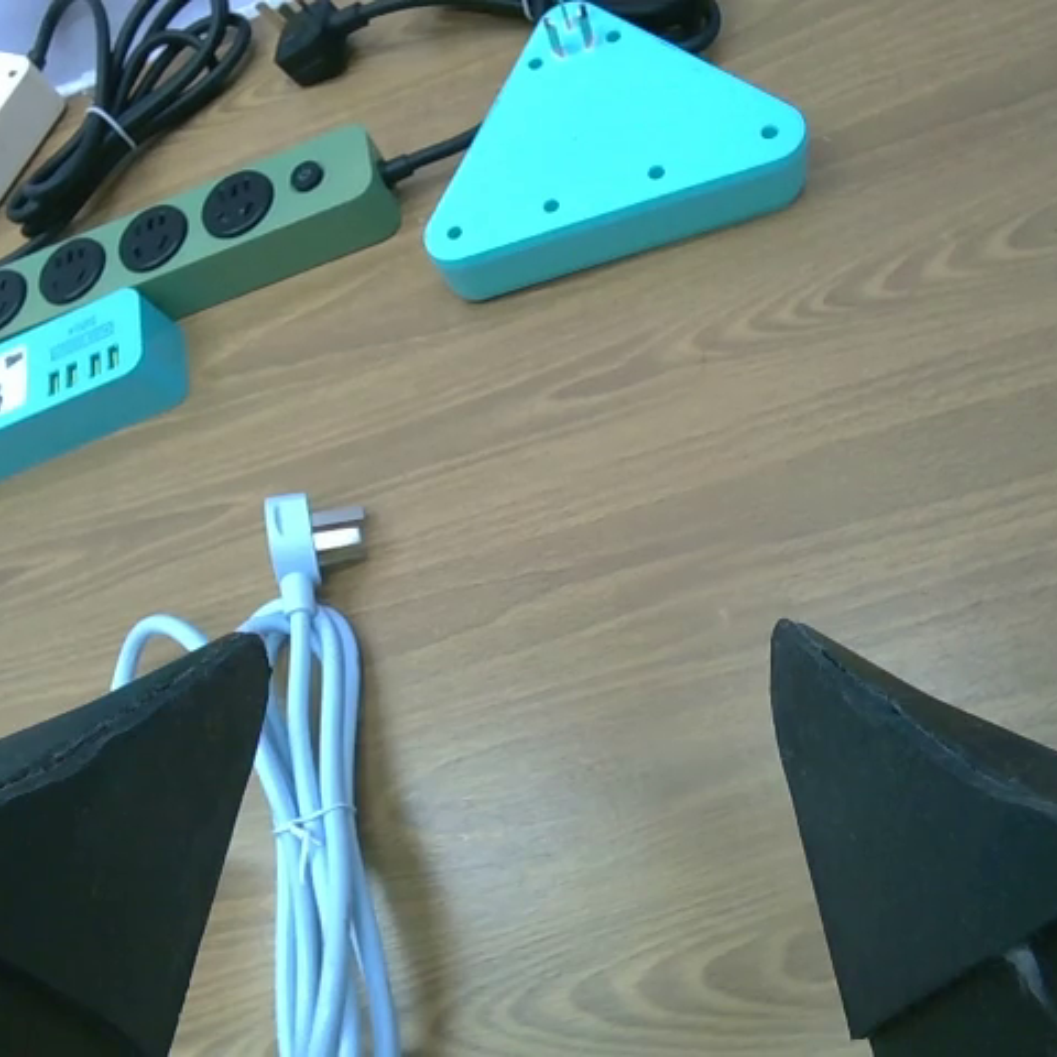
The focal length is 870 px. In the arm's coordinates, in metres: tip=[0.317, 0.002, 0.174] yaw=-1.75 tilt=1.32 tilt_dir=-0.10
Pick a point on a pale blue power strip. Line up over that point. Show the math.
Pale blue power strip: at (97, 368)
Where the gripper would land: (668, 784)
Offset right in the image: about -0.237 m
Offset up in the image: about 0.186 m
Image right, in the arm's axes = (cos(yaw), sin(yaw)) = (cos(-1.75), sin(-1.75)) = (-0.178, -0.984)
Image up, in the arm's axes = (-sin(yaw), cos(yaw)) = (0.984, -0.178)
Move = offset right * image right + offset up * image up = -0.237 * (-0.178, -0.984) + 0.186 * (0.984, -0.178) = (0.225, 0.200) m
New position = tip + move = (0.317, 0.002) + (0.225, 0.200) = (0.542, 0.202) m
Length of the move = sqrt(0.225^2 + 0.200^2) = 0.301 m
Lined up to begin with (within 0.02 m)? 0.301 >= 0.02, so no
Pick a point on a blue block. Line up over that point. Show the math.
Blue block: at (617, 148)
Where the gripper would land: (668, 784)
Offset right in the image: about 0.003 m
Offset up in the image: about 0.236 m
Image right, in the arm's axes = (cos(yaw), sin(yaw)) = (cos(-1.75), sin(-1.75)) = (-0.178, -0.984)
Image up, in the arm's axes = (-sin(yaw), cos(yaw)) = (0.984, -0.178)
Move = offset right * image right + offset up * image up = 0.003 * (-0.178, -0.984) + 0.236 * (0.984, -0.178) = (0.232, -0.045) m
New position = tip + move = (0.317, 0.002) + (0.232, -0.045) = (0.549, -0.043) m
Length of the move = sqrt(0.232^2 + (-0.045)^2) = 0.236 m
Lined up to begin with (within 0.02 m)? 0.236 >= 0.02, so no
